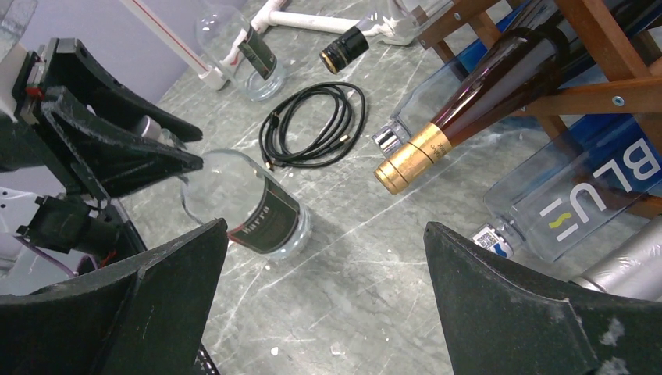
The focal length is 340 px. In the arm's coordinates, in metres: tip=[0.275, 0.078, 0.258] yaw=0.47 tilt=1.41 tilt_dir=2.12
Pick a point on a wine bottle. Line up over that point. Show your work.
Wine bottle: pixel (536, 56)
Going straight down, the gripper lands at: (435, 316)
Gap right in the picture ≈ 0.127 m
Gap up in the picture ≈ 0.151 m
Picture right, in the arm's axes = (cos(yaw), sin(yaw)) = (cos(0.47), sin(0.47)) = (0.892, 0.453)
Picture up, in the arm's axes = (-sin(yaw), cos(yaw)) = (-0.453, 0.892)
Move = gap right · picture right + gap up · picture up = 0.127 · (0.892, 0.453) + 0.151 · (-0.453, 0.892) = (0.045, 0.192) m
New position = tip + move = (0.275, 0.078) + (0.045, 0.192) = (0.320, 0.270) m
Length of the move = √(0.045² + 0.192²) = 0.197 m
Already lined up (within 0.02 m)? 0.197 ≥ 0.02, so no
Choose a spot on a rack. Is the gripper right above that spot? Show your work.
Rack: pixel (628, 58)
Going straight down, the gripper lands at: (435, 316)
Gap right in the picture ≈ 0.164 m
Gap up in the picture ≈ 0.109 m
Picture right, in the arm's axes = (cos(yaw), sin(yaw)) = (cos(0.47), sin(0.47)) = (0.892, 0.453)
Picture up, in the arm's axes = (-sin(yaw), cos(yaw)) = (-0.453, 0.892)
Move = gap right · picture right + gap up · picture up = 0.164 · (0.892, 0.453) + 0.109 · (-0.453, 0.892) = (0.097, 0.172) m
New position = tip + move = (0.275, 0.078) + (0.097, 0.172) = (0.372, 0.250) m
Length of the move = √(0.097² + 0.172²) = 0.197 m
Lined up (within 0.02 m)? 0.197 ≥ 0.02, so no
